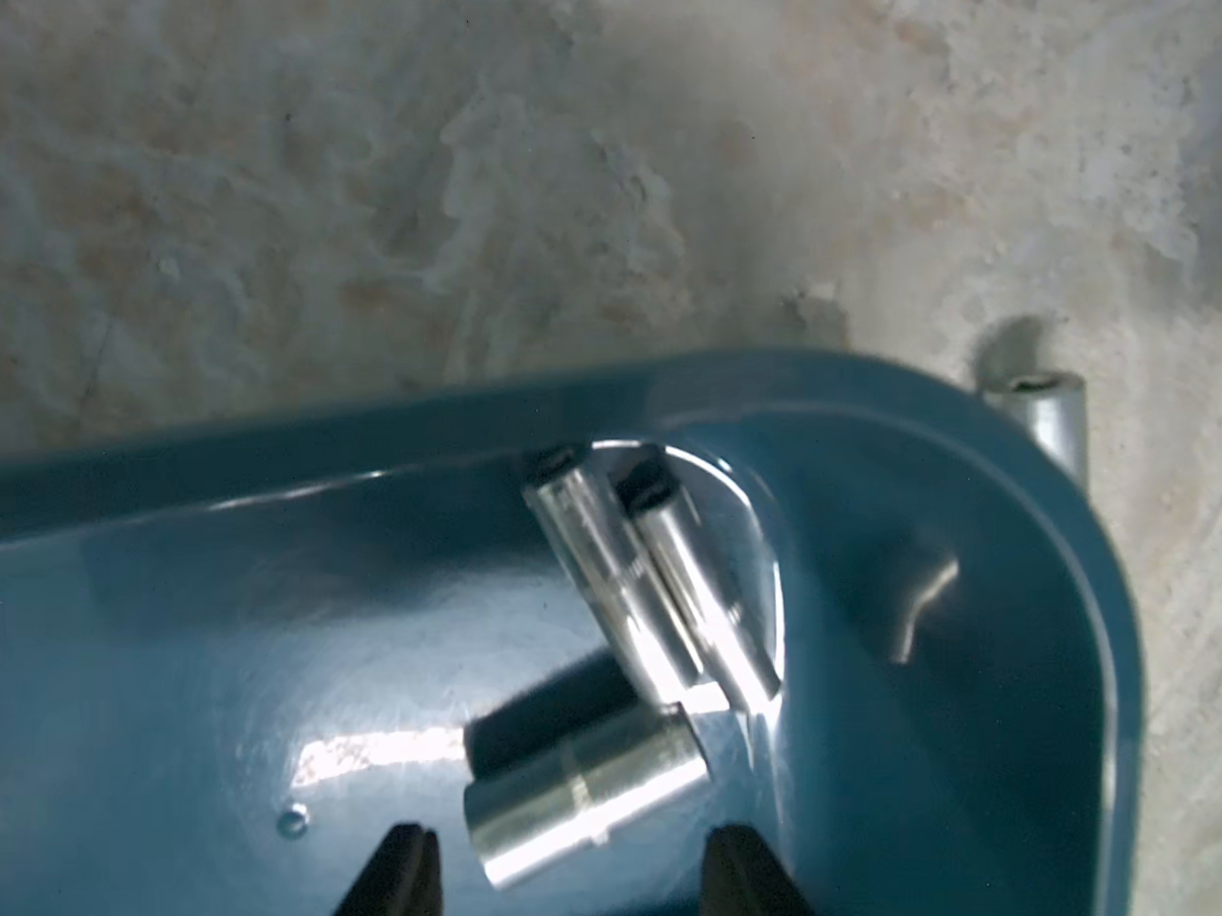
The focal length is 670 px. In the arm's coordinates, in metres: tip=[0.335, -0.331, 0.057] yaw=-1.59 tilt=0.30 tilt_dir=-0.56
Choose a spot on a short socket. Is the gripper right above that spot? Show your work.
Short socket: at (584, 787)
Going straight down, the gripper lands at: (539, 689)
Offset right in the image ≈ 0.007 m
Offset up in the image ≈ -0.013 m
Image right, in the arm's axes = (cos(yaw), sin(yaw)) = (cos(-1.59), sin(-1.59)) = (-0.019, -1.000)
Image up, in the arm's axes = (-sin(yaw), cos(yaw)) = (1.000, -0.019)
Move = offset right · image right + offset up · image up = 0.007 · (-0.019, -1.000) + (-0.013) · (1.000, -0.019) = (-0.013, -0.007) m
Target = tip + move = (0.335, -0.331) + (-0.013, -0.007) = (0.322, -0.338) m
Length of the move = √((-0.013)² + (-0.007)²) = 0.015 m
Lined up (within 0.02 m)? 0.015 < 0.02, so yes
